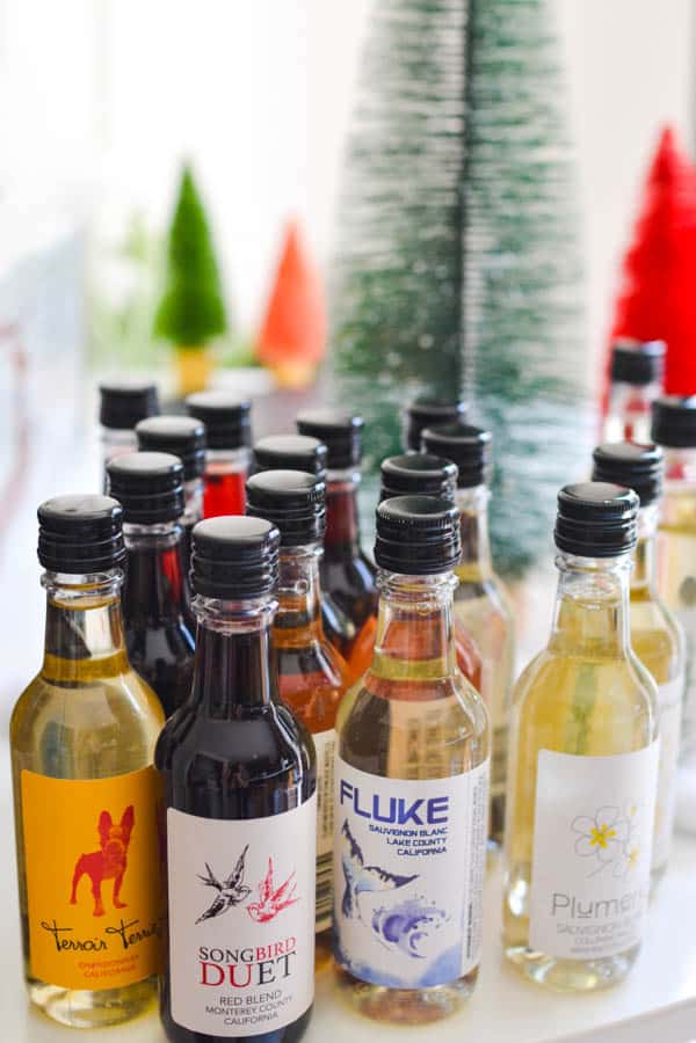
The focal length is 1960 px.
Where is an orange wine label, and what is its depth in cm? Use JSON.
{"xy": [94, 877], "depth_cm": 62.5}
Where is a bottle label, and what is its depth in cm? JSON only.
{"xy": [241, 920], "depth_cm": 60.7}
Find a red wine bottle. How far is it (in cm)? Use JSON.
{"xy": [156, 571], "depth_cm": 65.7}
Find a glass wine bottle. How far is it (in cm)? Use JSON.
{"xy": [413, 788], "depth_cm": 62.1}
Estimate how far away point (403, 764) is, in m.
0.624
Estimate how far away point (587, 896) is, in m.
0.657
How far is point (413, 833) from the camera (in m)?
0.626
